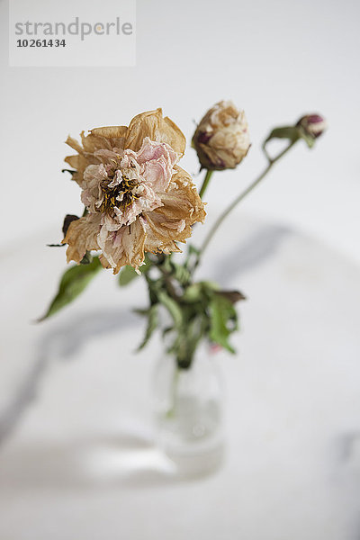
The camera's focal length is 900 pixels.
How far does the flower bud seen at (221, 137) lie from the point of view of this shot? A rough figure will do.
~56 cm
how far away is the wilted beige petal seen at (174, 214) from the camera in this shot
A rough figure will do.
~51 cm
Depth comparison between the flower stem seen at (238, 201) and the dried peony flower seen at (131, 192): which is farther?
the flower stem
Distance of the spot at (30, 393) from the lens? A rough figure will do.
~90 cm
